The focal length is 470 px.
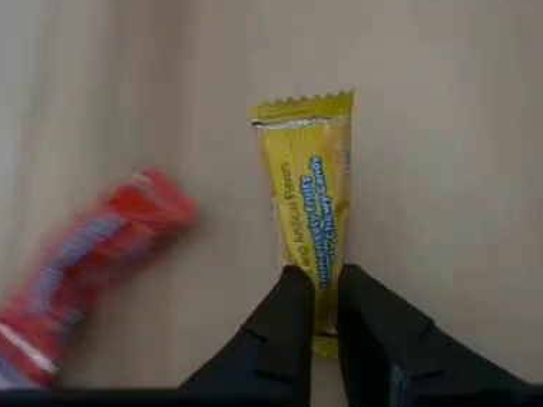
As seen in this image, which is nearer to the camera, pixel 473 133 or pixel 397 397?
pixel 397 397

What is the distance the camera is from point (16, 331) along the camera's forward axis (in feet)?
0.35

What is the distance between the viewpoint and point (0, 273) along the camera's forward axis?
0.12m

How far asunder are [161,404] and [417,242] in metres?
0.08

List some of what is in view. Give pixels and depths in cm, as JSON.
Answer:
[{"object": "red candy", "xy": [56, 297], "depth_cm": 11.0}]

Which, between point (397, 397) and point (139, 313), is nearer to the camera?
point (397, 397)

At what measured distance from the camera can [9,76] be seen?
0.14 m

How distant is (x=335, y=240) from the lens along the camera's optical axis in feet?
0.33

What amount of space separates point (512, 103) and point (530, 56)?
1.4 centimetres

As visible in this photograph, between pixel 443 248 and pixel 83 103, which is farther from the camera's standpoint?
pixel 83 103

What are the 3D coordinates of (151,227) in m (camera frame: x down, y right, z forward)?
(0.006, -0.029, 0.111)

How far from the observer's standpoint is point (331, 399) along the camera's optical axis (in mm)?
100

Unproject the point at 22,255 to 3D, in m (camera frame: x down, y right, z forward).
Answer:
(0.014, -0.067, 0.124)

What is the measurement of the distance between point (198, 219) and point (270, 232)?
19 mm

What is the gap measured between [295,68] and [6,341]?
99 mm

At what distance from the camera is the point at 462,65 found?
11.6 cm

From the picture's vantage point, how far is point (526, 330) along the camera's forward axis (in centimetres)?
9.7

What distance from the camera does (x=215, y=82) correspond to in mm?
128
